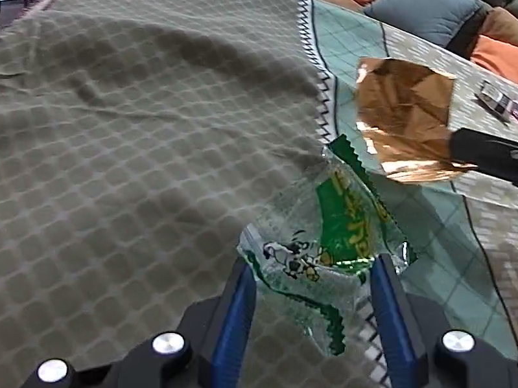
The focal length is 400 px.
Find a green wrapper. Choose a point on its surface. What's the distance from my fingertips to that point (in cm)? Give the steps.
Where the fingertips would meet: pixel (314, 271), depth ≈ 13.1 cm
Green wrapper: pixel (316, 243), depth ≈ 11.8 cm
Ahead = object depth - fingertip depth = 11.8 - 13.1 = -1.3 cm
Right of the fingertips ≈ 0.0 cm
Down from the fingertips ≈ -1.2 cm
Total distance = sqrt(ahead^2 + right^2 + down^2) = sqrt((-1.3)^2 + 0.0^2 + (-1.2)^2) = 1.8 cm
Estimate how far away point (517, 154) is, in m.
0.193
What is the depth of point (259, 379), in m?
0.115
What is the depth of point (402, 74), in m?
0.237
